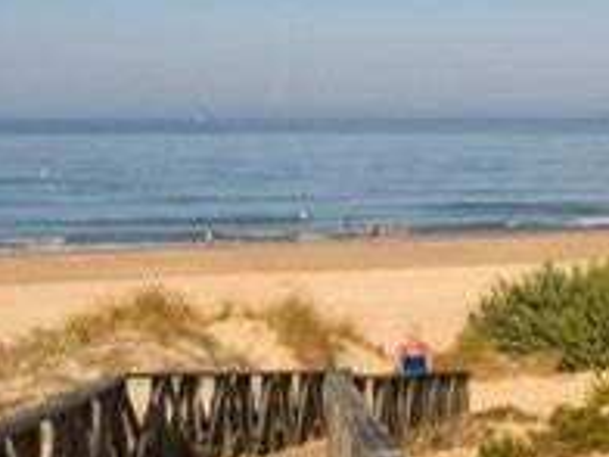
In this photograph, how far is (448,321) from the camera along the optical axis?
3118 centimetres

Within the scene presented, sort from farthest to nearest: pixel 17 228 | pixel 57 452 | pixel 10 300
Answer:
1. pixel 17 228
2. pixel 10 300
3. pixel 57 452

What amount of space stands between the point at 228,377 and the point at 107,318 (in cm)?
701

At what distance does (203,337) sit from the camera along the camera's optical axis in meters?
23.4

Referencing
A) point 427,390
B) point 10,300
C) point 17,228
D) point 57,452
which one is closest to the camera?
point 57,452

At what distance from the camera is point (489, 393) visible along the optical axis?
2335 centimetres

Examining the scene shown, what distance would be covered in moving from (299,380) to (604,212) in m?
46.6

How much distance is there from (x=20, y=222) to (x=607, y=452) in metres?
45.9

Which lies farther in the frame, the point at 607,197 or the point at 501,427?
the point at 607,197

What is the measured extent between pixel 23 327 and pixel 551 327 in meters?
10.2

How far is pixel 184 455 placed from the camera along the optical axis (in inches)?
592

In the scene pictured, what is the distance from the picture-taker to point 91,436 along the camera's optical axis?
10.4 m

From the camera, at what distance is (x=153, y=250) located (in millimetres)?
48293

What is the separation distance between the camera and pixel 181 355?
72.2ft

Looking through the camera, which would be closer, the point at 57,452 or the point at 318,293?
the point at 57,452

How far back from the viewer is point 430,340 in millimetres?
28822

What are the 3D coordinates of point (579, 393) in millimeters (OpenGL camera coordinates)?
(3801, -2285, -22189)

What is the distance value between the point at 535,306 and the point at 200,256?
65.1 feet

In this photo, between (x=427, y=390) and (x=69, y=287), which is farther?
(x=69, y=287)

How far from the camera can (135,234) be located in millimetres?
54618

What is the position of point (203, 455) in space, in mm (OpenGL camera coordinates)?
(-926, -2108, -15235)

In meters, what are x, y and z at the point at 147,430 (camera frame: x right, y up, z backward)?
(-1.27, -1.66, -13.51)

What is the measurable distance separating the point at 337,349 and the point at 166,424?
1177cm
